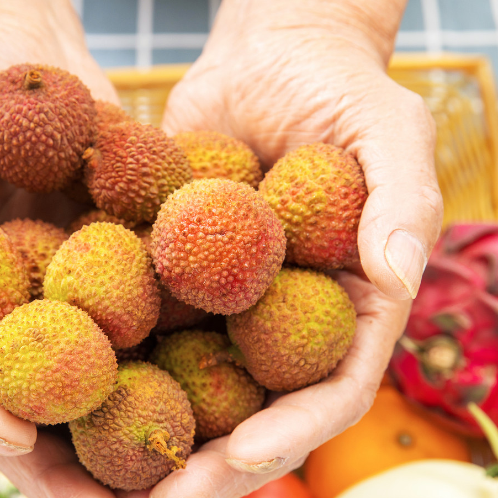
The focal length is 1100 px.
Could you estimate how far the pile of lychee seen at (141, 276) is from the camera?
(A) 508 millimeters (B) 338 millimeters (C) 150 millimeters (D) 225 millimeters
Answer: B
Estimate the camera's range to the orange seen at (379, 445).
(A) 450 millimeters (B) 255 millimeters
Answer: A
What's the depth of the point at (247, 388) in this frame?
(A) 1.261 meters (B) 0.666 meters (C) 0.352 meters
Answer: C
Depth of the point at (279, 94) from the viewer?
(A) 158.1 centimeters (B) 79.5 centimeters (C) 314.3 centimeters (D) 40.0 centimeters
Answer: D
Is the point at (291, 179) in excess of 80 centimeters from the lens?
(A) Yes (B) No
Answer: B
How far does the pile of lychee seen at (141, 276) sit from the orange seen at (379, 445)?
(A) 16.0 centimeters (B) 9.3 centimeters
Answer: A
